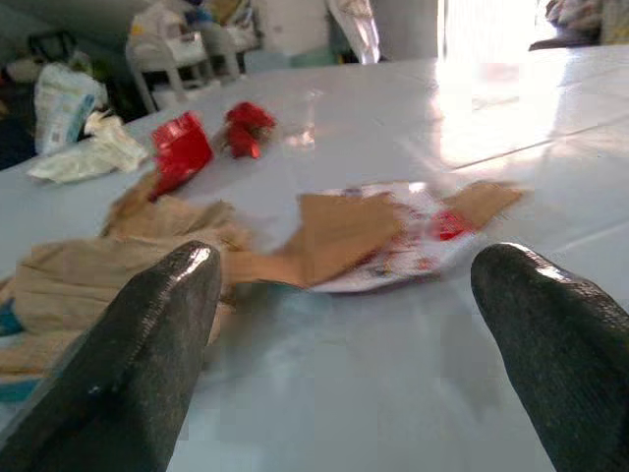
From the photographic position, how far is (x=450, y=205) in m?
0.217

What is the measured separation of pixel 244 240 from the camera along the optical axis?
23.5cm

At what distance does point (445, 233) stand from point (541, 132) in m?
0.193

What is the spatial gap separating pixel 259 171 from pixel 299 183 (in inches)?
2.07

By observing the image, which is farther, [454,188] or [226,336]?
[454,188]

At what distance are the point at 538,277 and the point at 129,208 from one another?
0.912 ft

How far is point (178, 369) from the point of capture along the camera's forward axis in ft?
0.236

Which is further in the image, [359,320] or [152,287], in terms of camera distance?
[359,320]

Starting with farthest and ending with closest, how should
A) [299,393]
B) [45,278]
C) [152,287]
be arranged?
1. [45,278]
2. [299,393]
3. [152,287]

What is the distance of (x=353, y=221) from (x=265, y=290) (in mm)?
63

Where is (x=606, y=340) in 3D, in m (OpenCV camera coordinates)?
(0.047, 0.018, 0.064)

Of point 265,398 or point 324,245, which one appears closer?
point 265,398

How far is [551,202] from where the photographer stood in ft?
0.735

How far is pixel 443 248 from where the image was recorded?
18.4 centimetres

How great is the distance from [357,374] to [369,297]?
4.0 cm

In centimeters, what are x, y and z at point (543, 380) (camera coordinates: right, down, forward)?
(4.3, 2.7, 7.4)

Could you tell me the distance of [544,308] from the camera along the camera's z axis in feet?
0.240

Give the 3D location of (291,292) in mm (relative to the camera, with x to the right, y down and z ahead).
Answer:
(-11, 28, 187)

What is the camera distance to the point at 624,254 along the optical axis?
0.582 ft

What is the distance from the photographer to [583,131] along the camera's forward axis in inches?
12.15

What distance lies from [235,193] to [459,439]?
24.1 cm

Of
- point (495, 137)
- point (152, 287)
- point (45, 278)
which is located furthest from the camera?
point (495, 137)

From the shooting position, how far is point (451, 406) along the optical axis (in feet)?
0.414
